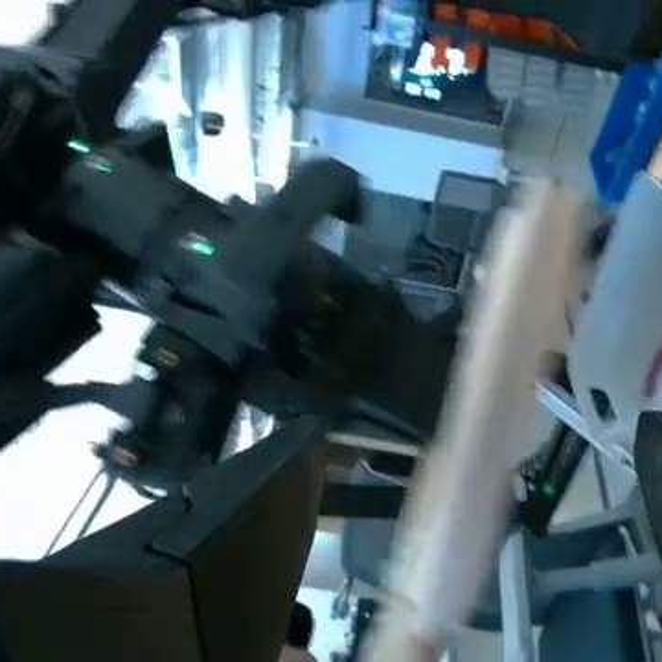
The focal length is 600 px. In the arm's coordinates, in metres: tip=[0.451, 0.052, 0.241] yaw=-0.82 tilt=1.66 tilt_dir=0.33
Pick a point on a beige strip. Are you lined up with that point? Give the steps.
Beige strip: at (484, 423)
Where the gripper would land if lowered straight down: right of the picture
Gap right in the picture ≈ 0.001 m
Gap up in the picture ≈ 0.026 m
Picture right, in the arm's axes = (cos(yaw), sin(yaw)) = (cos(-0.82), sin(-0.82)) = (0.682, -0.731)
Picture up, in the arm's axes = (-sin(yaw), cos(yaw)) = (0.731, 0.682)
Move = gap right * picture right + gap up * picture up = 0.001 * (0.682, -0.731) + 0.026 * (0.731, 0.682) = (0.020, 0.017) m
Goal = tip + move = (0.451, 0.052) + (0.020, 0.017) = (0.471, 0.069) m
Distance to move = sqrt(0.020^2 + 0.017^2) = 0.026 m
Lined up (within 0.02 m)? 0.026 >= 0.02, so no
